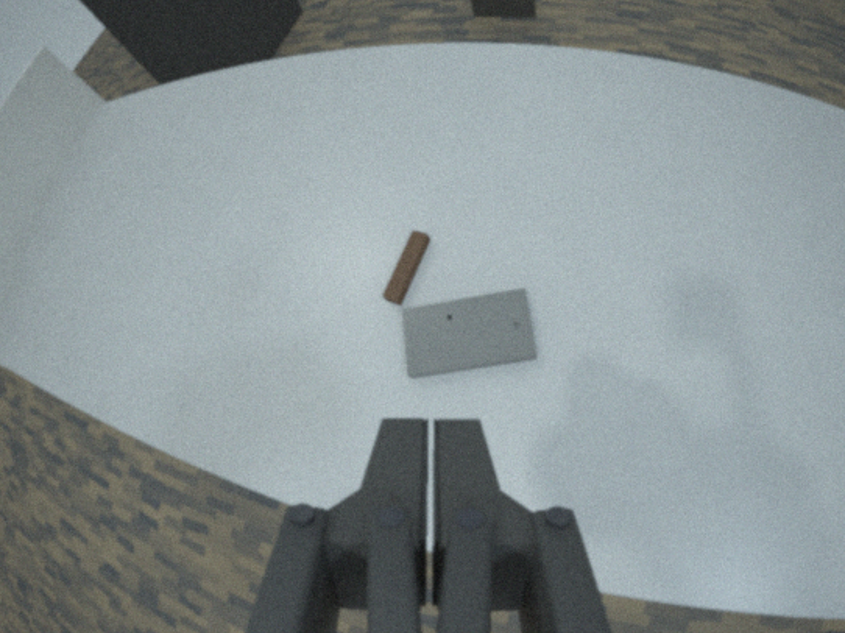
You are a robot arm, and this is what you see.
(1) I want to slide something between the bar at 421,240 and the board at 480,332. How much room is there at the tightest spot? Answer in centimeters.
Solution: 0.9
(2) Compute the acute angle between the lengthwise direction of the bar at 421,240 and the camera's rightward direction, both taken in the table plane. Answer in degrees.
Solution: 67
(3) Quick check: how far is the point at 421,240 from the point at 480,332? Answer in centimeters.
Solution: 10.4
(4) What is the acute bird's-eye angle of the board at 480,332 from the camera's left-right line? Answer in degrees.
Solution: 5
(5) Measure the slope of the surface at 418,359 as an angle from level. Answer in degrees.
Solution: 0
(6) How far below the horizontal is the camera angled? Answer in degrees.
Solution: 65
